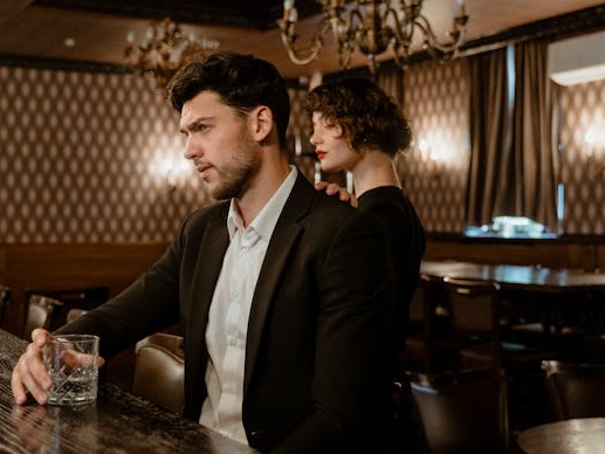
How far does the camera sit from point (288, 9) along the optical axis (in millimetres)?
5449

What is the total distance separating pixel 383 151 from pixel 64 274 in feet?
27.6

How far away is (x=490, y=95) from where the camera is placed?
8.91 m

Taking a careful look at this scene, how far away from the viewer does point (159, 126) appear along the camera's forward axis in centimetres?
1100

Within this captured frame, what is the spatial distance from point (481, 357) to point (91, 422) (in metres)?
3.75

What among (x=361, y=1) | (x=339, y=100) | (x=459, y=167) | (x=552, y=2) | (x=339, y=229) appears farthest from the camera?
(x=459, y=167)

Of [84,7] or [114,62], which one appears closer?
[84,7]

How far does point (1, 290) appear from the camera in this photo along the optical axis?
4225mm

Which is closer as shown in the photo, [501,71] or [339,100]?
[339,100]

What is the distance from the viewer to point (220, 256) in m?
1.95

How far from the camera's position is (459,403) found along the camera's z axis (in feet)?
8.30

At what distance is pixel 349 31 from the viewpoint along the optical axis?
5181mm

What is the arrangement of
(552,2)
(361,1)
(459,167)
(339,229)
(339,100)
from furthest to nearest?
(459,167) > (552,2) > (361,1) > (339,100) > (339,229)

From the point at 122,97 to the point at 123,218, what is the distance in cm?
152

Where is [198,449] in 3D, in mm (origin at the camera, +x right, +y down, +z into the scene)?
(-143, 306, 1196)

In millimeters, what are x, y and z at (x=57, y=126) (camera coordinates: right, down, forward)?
(-2958, -1210, 10412)

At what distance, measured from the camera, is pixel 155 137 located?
11.0m

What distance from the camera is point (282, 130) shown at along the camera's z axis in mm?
1939

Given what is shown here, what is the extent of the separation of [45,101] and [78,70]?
562mm

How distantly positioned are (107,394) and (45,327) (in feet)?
5.62

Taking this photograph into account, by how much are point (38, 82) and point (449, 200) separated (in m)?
5.06

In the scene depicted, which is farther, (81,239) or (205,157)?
(81,239)

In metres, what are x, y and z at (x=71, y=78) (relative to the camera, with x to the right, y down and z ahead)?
(-2.82, -1.81, 10.50)
